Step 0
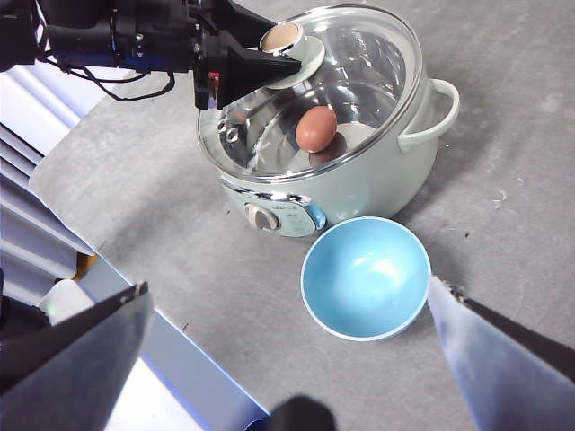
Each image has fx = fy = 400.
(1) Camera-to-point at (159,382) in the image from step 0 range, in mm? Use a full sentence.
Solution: Measured from the camera, the point at (159,382) in the image from step 0 is 456 mm away.
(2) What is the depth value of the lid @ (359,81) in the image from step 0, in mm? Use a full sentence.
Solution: The estimated depth of the lid @ (359,81) in the image from step 0 from the camera is 459 mm.
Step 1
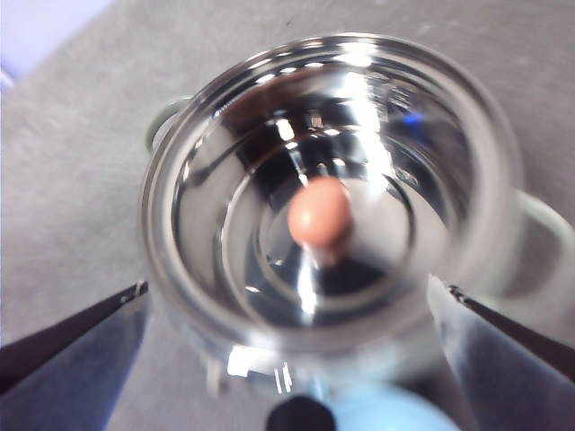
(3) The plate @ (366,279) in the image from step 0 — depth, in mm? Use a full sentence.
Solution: The plate @ (366,279) in the image from step 0 appears at a camera distance of 411 mm.
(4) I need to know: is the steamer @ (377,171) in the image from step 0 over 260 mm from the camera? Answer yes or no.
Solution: Yes
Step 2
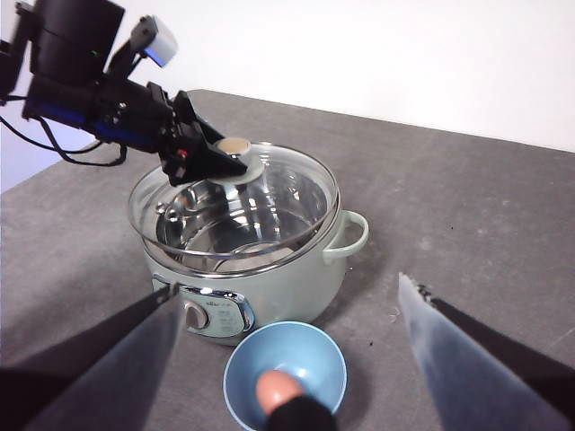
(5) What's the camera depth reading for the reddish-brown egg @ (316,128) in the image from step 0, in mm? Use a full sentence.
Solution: The z-distance from the camera to the reddish-brown egg @ (316,128) in the image from step 0 is 443 mm.
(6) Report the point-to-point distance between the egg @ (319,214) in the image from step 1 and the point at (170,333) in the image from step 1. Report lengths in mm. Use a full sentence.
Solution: The estimated distance from the point at (170,333) in the image from step 1 to the egg @ (319,214) in the image from step 1 is 190 mm.
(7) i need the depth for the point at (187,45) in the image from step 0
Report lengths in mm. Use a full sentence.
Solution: The point at (187,45) in the image from step 0 sits 323 mm from the camera.
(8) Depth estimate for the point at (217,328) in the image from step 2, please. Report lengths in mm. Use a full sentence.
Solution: Along the camera's viewing axis, the point at (217,328) in the image from step 2 is 422 mm out.
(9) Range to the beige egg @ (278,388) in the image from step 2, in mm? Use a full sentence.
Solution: Relative to the camera, the beige egg @ (278,388) in the image from step 2 sits at a depth of 400 mm.
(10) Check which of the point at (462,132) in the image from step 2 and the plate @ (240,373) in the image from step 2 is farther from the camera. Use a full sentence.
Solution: Out of the point at (462,132) in the image from step 2 and the plate @ (240,373) in the image from step 2, the one further from the camera is the point at (462,132) in the image from step 2.
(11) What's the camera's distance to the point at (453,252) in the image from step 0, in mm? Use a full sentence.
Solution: Seen from the camera, the point at (453,252) in the image from step 0 lies at a depth of 406 mm.
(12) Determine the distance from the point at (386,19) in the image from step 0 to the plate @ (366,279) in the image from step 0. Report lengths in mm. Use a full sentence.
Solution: The vector from the point at (386,19) in the image from step 0 to the plate @ (366,279) in the image from step 0 has a length of 258 mm.
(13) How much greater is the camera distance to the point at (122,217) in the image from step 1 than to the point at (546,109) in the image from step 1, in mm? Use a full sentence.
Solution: The depth of the point at (122,217) in the image from step 1 exceeds that of the point at (546,109) in the image from step 1 by 64 mm.
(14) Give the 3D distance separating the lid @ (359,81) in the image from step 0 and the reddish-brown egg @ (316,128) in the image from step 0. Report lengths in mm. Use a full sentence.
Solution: Taking depth into account, the lid @ (359,81) in the image from step 0 and the reddish-brown egg @ (316,128) in the image from step 0 are 77 mm apart.
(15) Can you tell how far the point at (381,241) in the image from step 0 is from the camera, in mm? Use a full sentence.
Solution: The distance between the lens and the point at (381,241) in the image from step 0 is 404 mm.
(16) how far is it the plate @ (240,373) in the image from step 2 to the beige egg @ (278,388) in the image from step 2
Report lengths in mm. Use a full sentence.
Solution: The straight-line distance between the plate @ (240,373) in the image from step 2 and the beige egg @ (278,388) in the image from step 2 is 43 mm.
